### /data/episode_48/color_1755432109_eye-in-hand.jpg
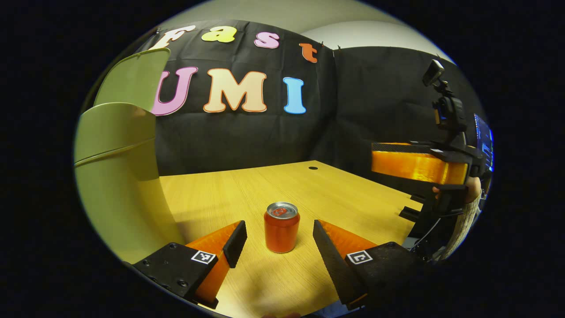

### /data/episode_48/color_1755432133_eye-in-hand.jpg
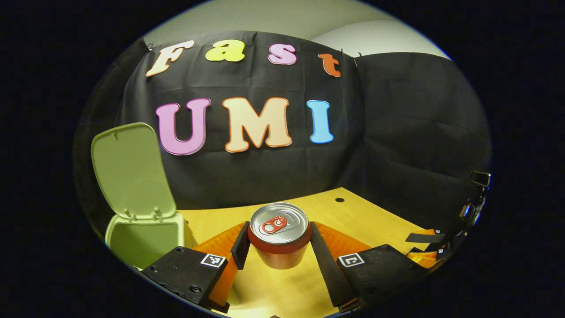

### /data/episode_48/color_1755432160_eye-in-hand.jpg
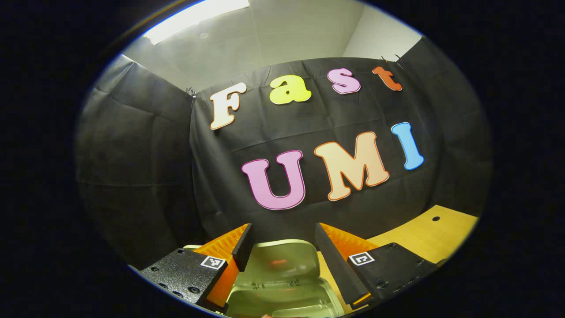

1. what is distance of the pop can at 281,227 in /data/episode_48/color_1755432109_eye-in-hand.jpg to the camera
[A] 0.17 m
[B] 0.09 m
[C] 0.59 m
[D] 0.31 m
A
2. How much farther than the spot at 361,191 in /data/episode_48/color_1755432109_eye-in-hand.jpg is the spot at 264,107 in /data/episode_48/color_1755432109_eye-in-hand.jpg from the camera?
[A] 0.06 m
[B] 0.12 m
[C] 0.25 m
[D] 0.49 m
C
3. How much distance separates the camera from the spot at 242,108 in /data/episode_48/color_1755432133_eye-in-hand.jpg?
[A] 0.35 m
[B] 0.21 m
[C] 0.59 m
C
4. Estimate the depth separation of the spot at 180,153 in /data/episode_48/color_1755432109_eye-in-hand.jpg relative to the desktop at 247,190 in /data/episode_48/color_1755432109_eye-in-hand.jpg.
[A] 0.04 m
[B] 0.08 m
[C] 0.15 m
B
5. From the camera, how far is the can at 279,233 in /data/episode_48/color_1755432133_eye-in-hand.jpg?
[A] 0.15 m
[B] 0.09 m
B
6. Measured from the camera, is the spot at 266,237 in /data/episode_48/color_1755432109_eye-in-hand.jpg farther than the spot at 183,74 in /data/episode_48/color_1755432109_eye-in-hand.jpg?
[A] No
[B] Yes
A
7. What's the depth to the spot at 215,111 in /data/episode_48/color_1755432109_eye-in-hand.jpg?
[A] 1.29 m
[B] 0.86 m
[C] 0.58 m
C
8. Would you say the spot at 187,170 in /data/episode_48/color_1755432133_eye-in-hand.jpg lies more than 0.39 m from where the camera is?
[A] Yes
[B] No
A
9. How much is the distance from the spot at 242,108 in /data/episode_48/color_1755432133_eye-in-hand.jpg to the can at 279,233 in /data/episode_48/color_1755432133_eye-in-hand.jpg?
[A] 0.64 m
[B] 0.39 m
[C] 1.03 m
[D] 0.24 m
A
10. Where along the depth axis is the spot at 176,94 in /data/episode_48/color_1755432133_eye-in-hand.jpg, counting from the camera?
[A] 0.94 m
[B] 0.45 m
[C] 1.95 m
B
